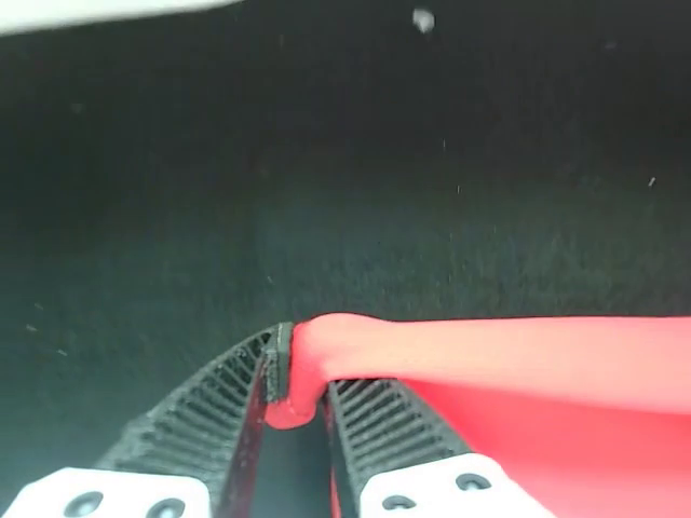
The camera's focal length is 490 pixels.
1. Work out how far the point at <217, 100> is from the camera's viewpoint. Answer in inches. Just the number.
7.8
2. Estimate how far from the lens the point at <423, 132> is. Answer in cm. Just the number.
18.2
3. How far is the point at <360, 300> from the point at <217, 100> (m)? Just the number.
0.099
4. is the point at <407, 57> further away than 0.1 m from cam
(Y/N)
Y
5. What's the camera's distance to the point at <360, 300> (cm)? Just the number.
16.9
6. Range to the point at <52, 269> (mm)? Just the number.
190
